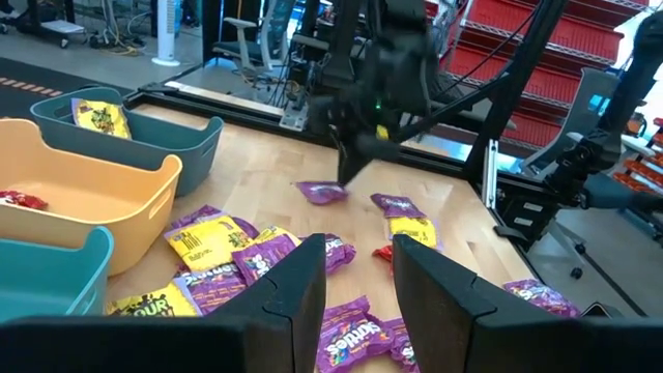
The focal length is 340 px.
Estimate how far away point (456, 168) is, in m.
0.79
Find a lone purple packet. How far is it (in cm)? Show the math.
Pixel: (322, 192)
Edge pixels: (301, 193), (347, 193)
Apparent span = 347 - 301 = 46 px
True span: about 8.1 cm
Distance = focal length * true span / apparent span = 340 * 8.1 / 46 = 59.9 cm
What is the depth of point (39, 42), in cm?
340.0
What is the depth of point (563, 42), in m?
2.76
